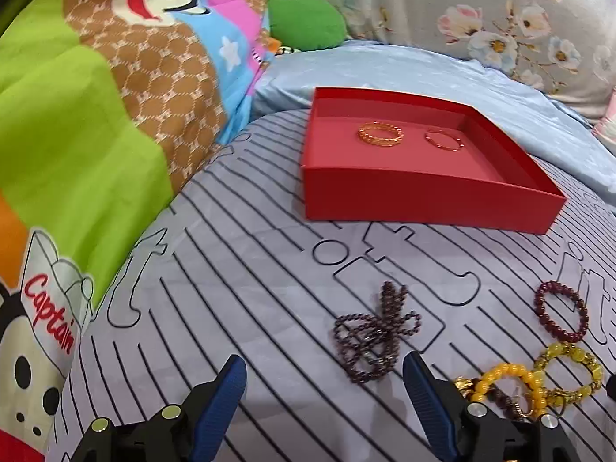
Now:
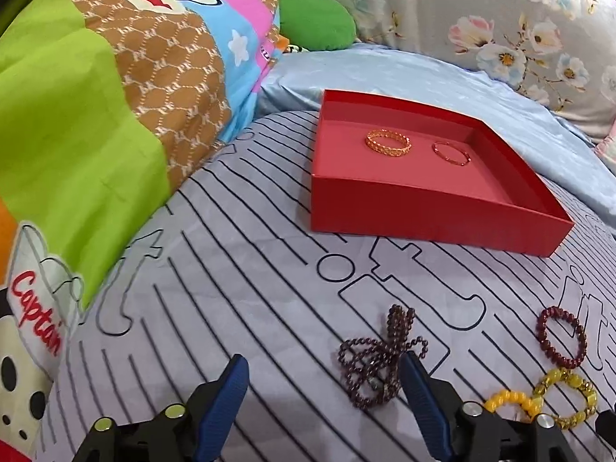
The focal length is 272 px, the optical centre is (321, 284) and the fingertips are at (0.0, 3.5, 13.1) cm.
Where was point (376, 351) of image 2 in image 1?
[371, 327]
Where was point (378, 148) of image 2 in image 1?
[370, 139]
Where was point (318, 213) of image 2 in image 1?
[312, 202]
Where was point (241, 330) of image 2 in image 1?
[243, 314]
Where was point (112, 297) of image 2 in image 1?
[121, 293]
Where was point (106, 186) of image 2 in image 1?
[111, 192]
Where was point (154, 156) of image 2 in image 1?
[154, 162]
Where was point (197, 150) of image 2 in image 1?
[196, 153]
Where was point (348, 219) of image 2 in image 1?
[341, 207]
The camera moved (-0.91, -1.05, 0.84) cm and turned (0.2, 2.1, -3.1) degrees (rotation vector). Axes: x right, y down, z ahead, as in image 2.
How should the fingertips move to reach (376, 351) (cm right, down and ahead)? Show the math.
In image 1: (371, 327)
Lens distortion: small
With the camera's turn undone = (371, 327) rotated by (-0.2, -2.1, 3.1) degrees = (358, 330)
Disparity in y = 330 - 351 = -21 px
Pixels from centre = 330 - 284 = 46 px
Depth = (focal length · move down - pixels from centre · move ahead) / disparity = (272 · (-1.05) - 46 · 0.84) / (-21) = (-285.6 - 38.64) / (-21) = -324.24 / (-21) = 15.4 cm
Right of the camera ≈ 3.2 cm
Down from the camera ≈ 4.0 cm
Offset = (right, down, depth) - fingertips = (3.2, 4.0, 15.4) - (0.0, 3.5, 13.1) = (3.2, 0.5, 2.3) cm
Between the fingers? no
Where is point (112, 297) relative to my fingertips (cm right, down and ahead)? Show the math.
In image 1: (121, 293)
Lens distortion: too large to triangulate
Depth by eye ≈ 15.5 cm
Right of the camera ≈ -15.2 cm
Down from the camera ≈ 1.0 cm
Offset = (right, down, depth) - fingertips = (-15.2, 1.0, 15.5) - (0.0, 3.5, 13.1) = (-15.2, -2.5, 2.4) cm
Between the fingers? no
